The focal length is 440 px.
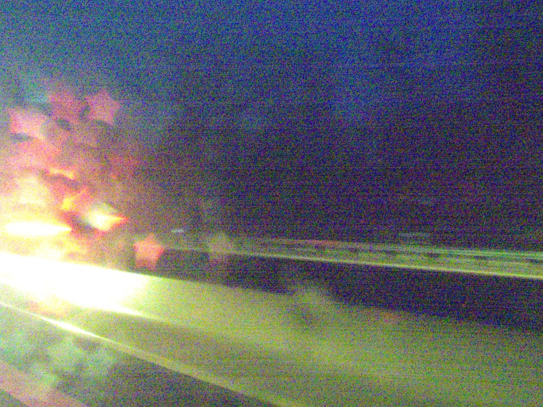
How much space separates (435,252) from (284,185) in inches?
659

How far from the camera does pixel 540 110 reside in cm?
2381

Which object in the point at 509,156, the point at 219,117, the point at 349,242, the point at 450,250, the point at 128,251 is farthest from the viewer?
the point at 509,156

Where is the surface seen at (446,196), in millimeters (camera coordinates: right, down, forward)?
(15077, -558, 39348)

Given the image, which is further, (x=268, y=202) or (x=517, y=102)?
(x=268, y=202)

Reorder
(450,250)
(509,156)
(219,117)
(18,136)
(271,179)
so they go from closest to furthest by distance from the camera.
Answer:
(219,117)
(18,136)
(450,250)
(509,156)
(271,179)

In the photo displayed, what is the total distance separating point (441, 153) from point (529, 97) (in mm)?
16356

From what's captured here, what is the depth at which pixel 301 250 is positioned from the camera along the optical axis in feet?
17.2

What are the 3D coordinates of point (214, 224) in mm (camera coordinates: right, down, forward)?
(-7657, 2685, 57383)

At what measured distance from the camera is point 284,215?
36.1m

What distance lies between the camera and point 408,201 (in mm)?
39981

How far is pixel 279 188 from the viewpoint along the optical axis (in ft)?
118

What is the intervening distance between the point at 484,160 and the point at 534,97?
17.8 ft

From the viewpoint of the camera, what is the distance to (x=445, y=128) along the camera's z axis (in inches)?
1014

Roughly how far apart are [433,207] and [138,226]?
3142 cm

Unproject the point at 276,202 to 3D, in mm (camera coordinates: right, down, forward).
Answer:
(327, -43, 35972)

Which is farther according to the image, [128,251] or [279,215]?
[279,215]

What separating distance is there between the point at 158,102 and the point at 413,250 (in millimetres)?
20338

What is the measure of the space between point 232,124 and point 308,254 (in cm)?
5416

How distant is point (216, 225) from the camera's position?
57032 mm

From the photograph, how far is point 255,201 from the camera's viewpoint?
3610cm

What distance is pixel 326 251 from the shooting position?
5257mm
